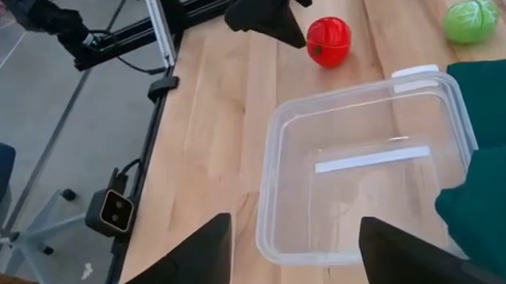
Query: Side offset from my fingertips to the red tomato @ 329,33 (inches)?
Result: 2.9 inches to the right
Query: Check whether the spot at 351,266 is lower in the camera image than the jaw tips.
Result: yes
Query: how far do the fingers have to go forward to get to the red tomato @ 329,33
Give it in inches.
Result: 13.9 inches
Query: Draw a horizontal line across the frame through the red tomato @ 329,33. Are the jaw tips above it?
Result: no
